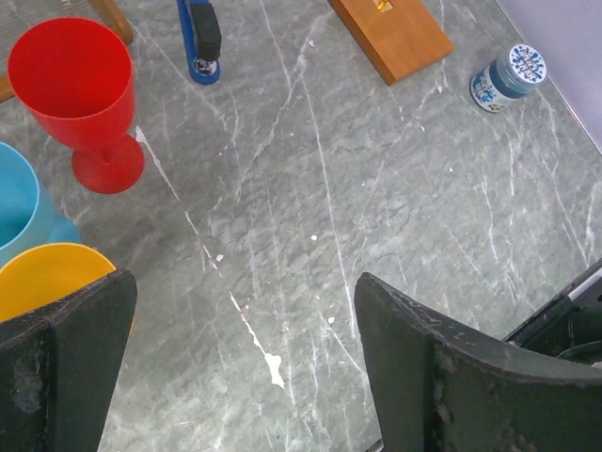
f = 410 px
### Given a 9.6 centimeters finger opening, is the small jar too wide?
no

### To put the small jar where the red cup is, should it go right or left in the photo?
left

### The small jar is where the red cup needs to go. Does it have to move closer to the camera or farther from the camera?
farther

